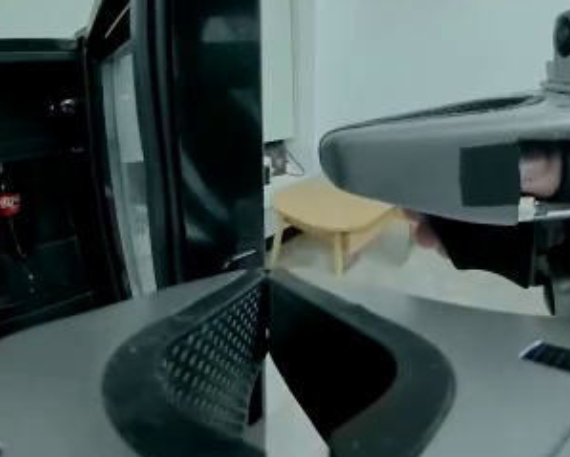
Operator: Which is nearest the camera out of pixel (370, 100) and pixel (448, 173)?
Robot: Pixel (448, 173)
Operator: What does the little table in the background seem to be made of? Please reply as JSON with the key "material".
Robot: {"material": "wood"}
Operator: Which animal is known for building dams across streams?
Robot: The beaver
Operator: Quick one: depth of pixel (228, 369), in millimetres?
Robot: 97 mm
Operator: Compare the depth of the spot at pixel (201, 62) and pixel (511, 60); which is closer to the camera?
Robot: The spot at pixel (201, 62)
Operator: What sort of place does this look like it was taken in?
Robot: It looks like an indoor room with pale walls and a light-coloured floor.
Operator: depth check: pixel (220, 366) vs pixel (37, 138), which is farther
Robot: Pixel (37, 138)
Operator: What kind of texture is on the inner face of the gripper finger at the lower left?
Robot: It has a mesh-like grid of small holes or bumps.
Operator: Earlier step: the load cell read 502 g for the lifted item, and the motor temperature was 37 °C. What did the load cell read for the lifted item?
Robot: 502 g
